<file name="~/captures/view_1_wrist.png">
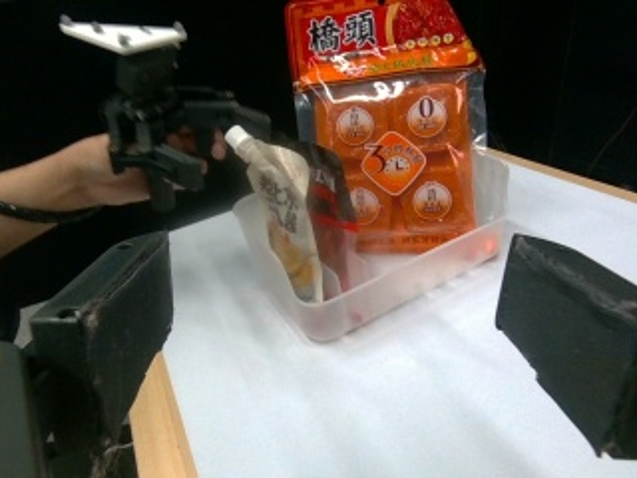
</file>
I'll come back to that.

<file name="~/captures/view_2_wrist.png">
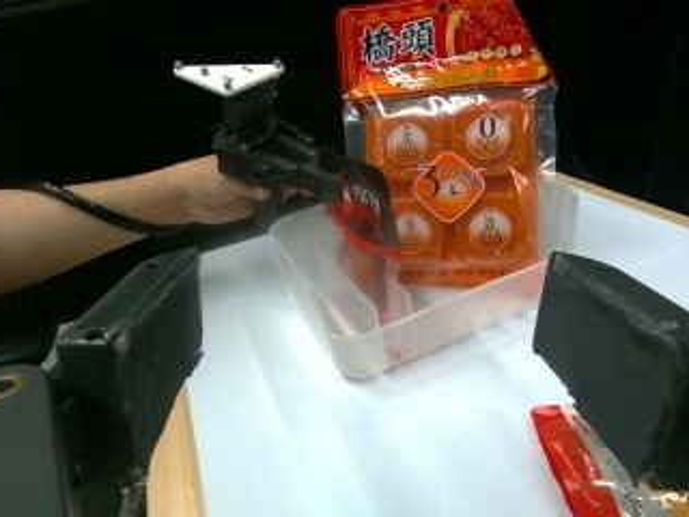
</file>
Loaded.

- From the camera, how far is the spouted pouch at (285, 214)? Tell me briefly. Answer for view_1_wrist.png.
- About 34.2 cm from the camera.
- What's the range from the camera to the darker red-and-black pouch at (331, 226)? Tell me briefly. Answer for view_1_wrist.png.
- About 34.4 cm from the camera.
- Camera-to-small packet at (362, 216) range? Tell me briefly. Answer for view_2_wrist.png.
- 35.4 cm, roughly.
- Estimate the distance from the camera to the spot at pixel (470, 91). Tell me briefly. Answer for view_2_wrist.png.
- Depth: 40.7 cm.
